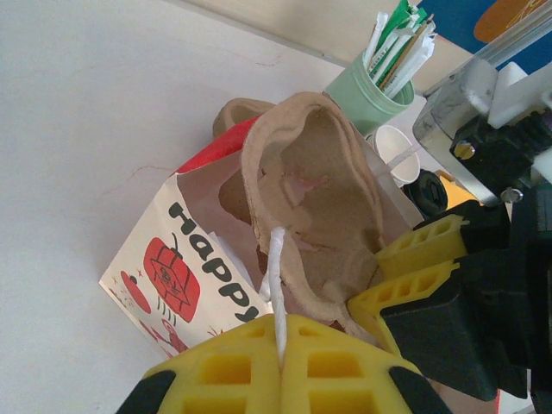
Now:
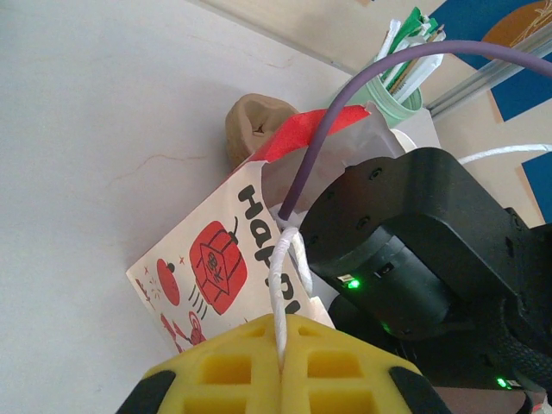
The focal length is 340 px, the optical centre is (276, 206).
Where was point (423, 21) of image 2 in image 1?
[412, 11]
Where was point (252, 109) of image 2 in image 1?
[239, 114]
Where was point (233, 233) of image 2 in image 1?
moved
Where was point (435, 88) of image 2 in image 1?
[430, 75]
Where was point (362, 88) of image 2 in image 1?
[352, 85]
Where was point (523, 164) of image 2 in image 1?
hidden
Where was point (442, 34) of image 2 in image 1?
[432, 24]
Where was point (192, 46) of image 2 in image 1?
[177, 50]
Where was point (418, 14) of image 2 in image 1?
[406, 4]
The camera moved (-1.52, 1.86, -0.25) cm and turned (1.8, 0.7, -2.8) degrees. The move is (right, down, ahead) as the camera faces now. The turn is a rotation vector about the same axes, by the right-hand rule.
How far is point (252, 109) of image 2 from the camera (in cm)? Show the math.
Same point in image 1: (239, 114)
Lens distortion: small
With the camera's turn undone = (239, 114) rotated by (-1.8, -0.7, 2.8) degrees = (239, 123)
Shift in y = 123 - 109 = 14 px
Pixels from centre = 123 - 206 = -83 px
Depth = (focal length × move down - pixels from centre × move ahead) / shift = (340 × 1.86 - (-83) × (-0.25)) / 14 = (632.4 - 20.75) / 14 = 611.65 / 14 = 43.7 cm
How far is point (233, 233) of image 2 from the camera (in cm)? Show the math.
Same point in image 1: it moved, so can't triangulate
Depth ≈ 19.0 cm
